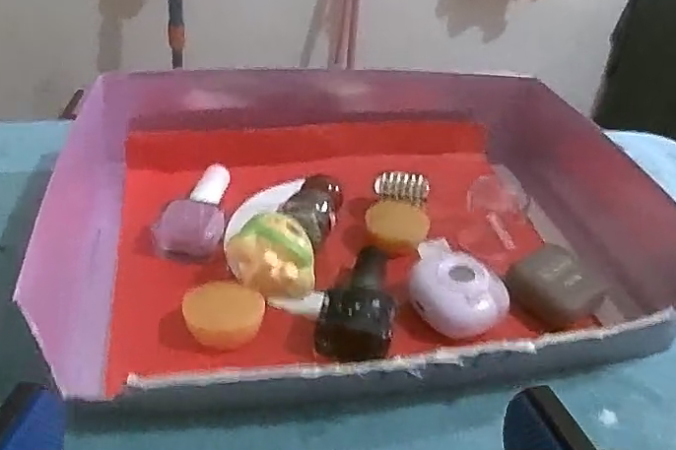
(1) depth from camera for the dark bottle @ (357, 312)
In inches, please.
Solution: 11 in, roughly.
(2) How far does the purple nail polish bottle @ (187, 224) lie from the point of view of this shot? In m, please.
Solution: 0.33 m from the camera.
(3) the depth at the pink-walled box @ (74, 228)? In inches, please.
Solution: Roughly 12 in.
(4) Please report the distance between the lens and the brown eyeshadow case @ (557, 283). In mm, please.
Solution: I'd estimate 296 mm.
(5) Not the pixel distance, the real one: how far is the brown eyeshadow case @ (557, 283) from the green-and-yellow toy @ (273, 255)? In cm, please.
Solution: It's about 15 cm.
